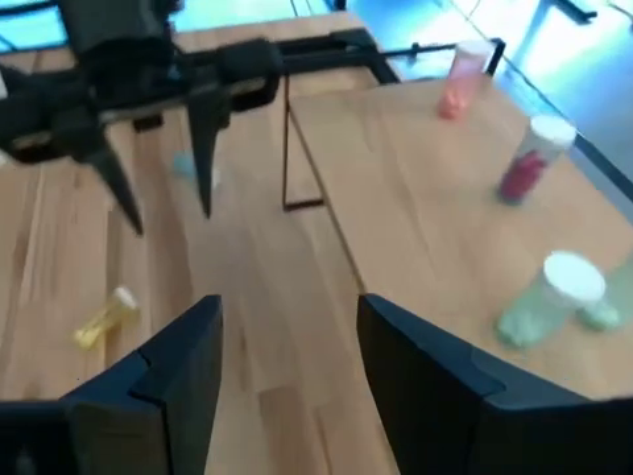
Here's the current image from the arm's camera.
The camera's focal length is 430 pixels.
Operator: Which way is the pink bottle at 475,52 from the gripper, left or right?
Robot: right
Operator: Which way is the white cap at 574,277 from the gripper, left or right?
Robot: right
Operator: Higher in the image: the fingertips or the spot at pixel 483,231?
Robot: the spot at pixel 483,231
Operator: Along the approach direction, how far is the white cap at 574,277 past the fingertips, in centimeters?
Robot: 8.1 centimeters
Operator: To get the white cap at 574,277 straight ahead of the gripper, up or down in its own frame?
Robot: down
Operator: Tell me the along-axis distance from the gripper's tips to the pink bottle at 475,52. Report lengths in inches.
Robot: 10.1 inches
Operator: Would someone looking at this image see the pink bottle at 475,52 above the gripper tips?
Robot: yes
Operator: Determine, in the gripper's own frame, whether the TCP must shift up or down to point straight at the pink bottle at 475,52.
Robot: up
